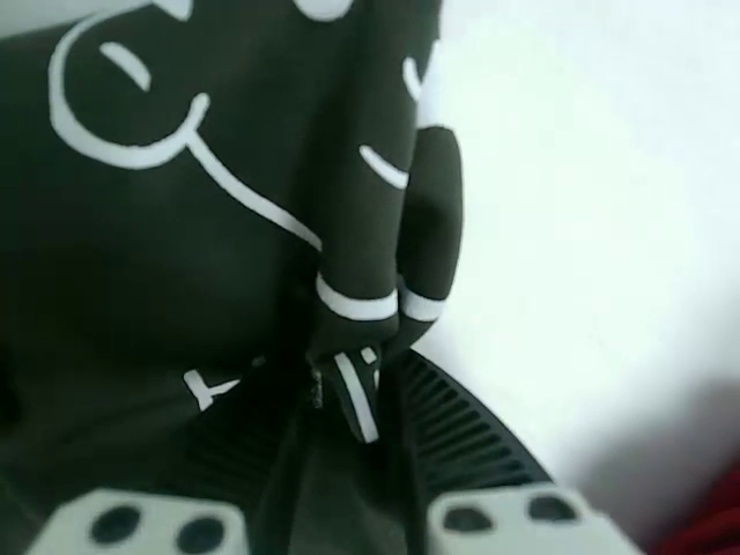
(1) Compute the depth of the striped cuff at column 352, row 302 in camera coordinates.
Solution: In this image, the depth of the striped cuff at column 352, row 302 is roughly 0.107 m.
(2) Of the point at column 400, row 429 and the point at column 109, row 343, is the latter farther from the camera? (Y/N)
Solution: Y
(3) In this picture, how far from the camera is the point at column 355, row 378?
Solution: The point at column 355, row 378 has a depth from the camera of 0.113 m.
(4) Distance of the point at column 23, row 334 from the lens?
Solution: The camera's distance to the point at column 23, row 334 comes out to 0.117 m.
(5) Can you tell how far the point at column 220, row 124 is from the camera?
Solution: The distance from the camera to the point at column 220, row 124 is 0.103 m.
